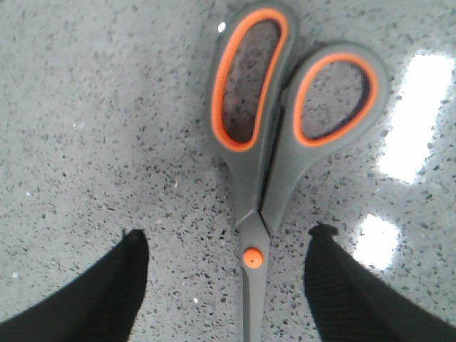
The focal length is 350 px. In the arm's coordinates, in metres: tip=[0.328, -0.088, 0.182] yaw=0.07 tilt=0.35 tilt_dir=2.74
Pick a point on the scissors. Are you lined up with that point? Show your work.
Scissors: pixel (266, 163)
Where the gripper would land: (262, 203)
Gap right in the image ≈ 0.001 m
Gap up in the image ≈ 0.020 m
Image right, in the arm's axes = (cos(yaw), sin(yaw)) = (cos(0.07), sin(0.07)) = (0.998, 0.070)
Image up, in the arm's axes = (-sin(yaw), cos(yaw)) = (-0.070, 0.998)
Move = gap right · image right + gap up · image up = 0.001 · (0.998, 0.070) + 0.020 · (-0.070, 0.998) = (0.000, 0.020) m
Target = tip + move = (0.328, -0.088) + (0.000, 0.020) = (0.328, -0.068) m
Length of the move = √(0.000² + 0.020²) = 0.02000 m
Lined up (within 0.02 m)? 0.02000 ≥ 0.02, so no
